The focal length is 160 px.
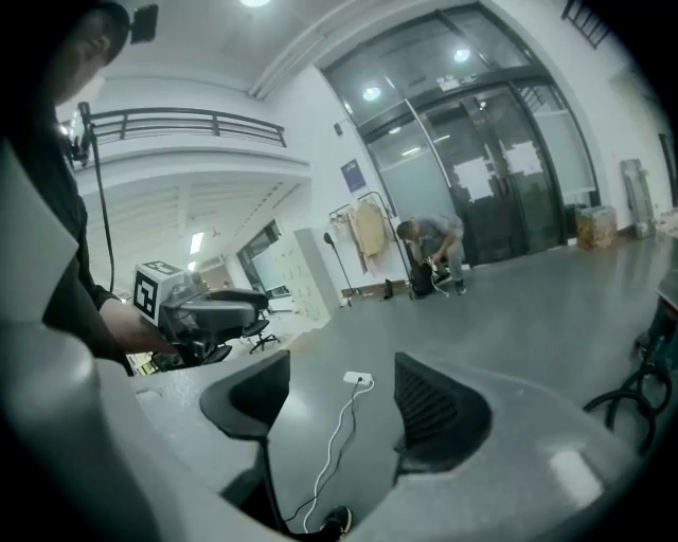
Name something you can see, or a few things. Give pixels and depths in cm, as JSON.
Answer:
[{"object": "power strip", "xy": [358, 379], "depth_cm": 104.2}]

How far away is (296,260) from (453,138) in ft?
10.361

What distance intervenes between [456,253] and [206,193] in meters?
3.437

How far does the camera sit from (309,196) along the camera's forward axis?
2.707 metres

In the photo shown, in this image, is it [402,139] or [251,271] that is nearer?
[402,139]

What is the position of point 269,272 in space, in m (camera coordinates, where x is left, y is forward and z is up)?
(2.236, 4.794, -0.041)

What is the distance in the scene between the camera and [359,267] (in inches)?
106.92

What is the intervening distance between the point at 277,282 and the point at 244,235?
172.5 centimetres

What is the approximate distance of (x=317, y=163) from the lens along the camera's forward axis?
239.0 cm

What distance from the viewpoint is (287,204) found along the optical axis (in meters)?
3.042

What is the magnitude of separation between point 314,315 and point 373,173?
2735mm

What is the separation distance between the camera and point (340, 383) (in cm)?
111.9

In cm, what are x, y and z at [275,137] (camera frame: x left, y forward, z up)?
(118.4, 230.6, 246.0)

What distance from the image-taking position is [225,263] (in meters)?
5.108

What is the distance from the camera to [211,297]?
8.39 inches

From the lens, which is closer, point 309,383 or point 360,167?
point 309,383

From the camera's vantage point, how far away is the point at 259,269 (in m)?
5.058

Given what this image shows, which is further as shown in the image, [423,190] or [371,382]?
[423,190]
